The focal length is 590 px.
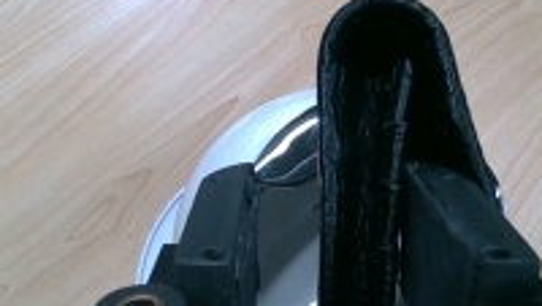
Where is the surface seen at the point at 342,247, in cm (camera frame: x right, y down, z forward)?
(1.2, 1.6, 9.8)

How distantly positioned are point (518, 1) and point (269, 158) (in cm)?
29.5

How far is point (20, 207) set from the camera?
0.329 metres

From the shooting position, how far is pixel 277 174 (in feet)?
0.672

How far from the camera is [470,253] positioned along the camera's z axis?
7.8 cm

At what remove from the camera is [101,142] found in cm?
35.2

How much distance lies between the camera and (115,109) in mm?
364

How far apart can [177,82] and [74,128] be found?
0.069 m

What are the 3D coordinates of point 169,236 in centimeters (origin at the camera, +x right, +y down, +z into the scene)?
(-5.5, 4.6, 31.7)

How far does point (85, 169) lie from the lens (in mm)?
342

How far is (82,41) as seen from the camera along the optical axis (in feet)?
1.289

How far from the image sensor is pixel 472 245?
79 millimetres

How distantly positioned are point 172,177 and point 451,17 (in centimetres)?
22.1

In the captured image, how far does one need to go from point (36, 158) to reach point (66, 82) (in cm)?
5.7

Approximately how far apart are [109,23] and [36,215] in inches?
5.73

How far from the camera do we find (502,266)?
75 mm

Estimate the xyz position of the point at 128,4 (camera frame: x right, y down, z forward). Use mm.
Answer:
(-98, -103, 412)
